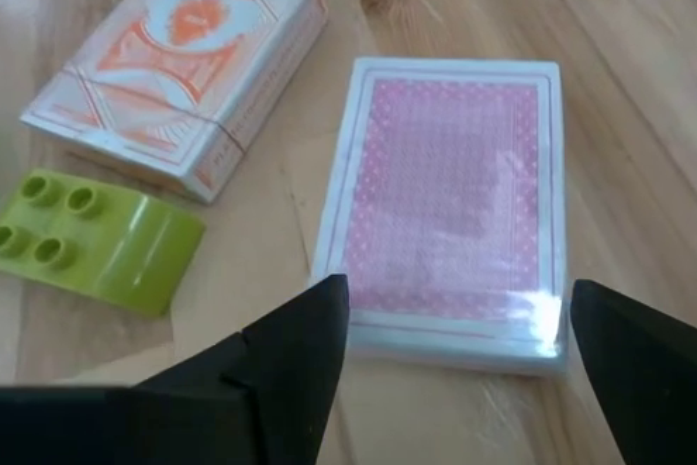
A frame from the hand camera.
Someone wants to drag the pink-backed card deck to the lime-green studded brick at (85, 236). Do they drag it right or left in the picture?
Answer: left
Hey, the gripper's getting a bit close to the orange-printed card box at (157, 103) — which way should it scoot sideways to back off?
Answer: right
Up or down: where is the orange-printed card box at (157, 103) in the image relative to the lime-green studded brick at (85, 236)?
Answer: up
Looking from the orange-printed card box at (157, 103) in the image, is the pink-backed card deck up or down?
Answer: down
